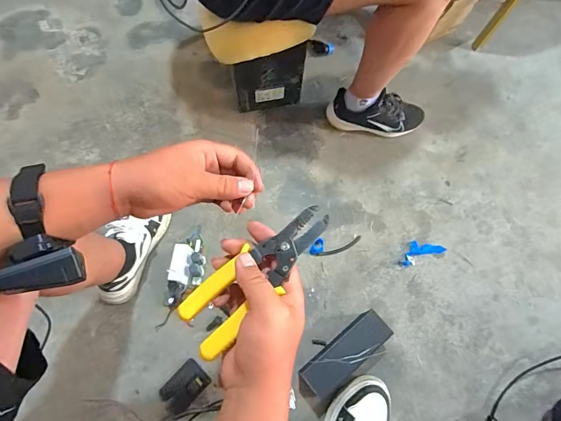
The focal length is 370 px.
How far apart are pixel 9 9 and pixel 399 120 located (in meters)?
1.28

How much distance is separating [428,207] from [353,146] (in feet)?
0.84

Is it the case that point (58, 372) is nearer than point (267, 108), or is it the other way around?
point (58, 372)

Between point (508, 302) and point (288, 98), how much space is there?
770 mm

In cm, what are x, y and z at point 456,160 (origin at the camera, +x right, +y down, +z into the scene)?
(48.3, -13.7, 103.6)

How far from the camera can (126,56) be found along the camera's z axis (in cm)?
112.2

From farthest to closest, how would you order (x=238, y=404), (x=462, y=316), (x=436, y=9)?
(x=462, y=316) > (x=436, y=9) > (x=238, y=404)

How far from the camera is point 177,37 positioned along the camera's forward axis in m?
1.15

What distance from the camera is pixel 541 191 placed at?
3.317 ft

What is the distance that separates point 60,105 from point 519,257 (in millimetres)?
1306

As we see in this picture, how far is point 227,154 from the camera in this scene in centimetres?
38.2

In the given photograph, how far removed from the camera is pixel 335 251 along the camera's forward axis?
92.8cm

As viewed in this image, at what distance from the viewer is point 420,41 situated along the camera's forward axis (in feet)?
2.50

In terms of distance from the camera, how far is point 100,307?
33.53 inches

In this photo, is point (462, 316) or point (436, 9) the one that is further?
point (462, 316)

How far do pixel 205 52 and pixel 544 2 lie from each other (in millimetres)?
1131

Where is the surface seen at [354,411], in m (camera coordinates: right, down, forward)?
(0.147, 0.401, 0.746)

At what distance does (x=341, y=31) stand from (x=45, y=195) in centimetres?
110.9

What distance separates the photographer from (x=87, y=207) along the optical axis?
342mm

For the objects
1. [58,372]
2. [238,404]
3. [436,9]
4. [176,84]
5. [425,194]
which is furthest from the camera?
[176,84]

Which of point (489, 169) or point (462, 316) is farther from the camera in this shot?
point (489, 169)

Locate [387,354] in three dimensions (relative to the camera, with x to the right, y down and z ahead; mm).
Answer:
(243, 327, 854)

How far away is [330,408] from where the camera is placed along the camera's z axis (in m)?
0.78
